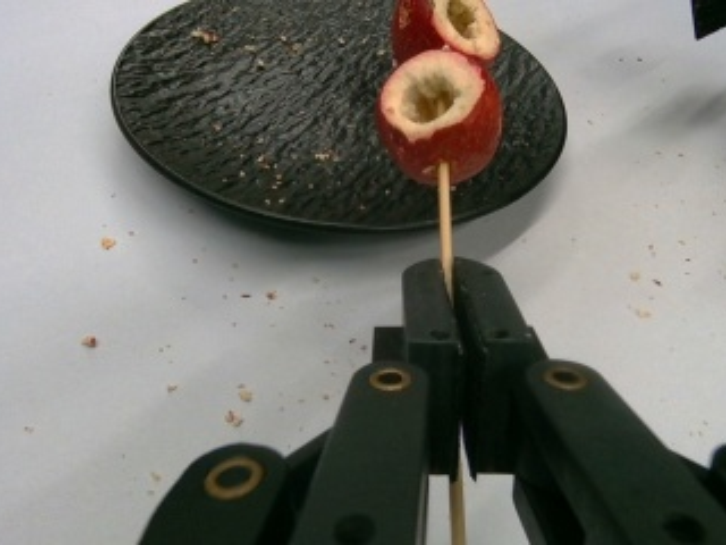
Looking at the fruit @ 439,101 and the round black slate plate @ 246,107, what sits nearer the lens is the fruit.
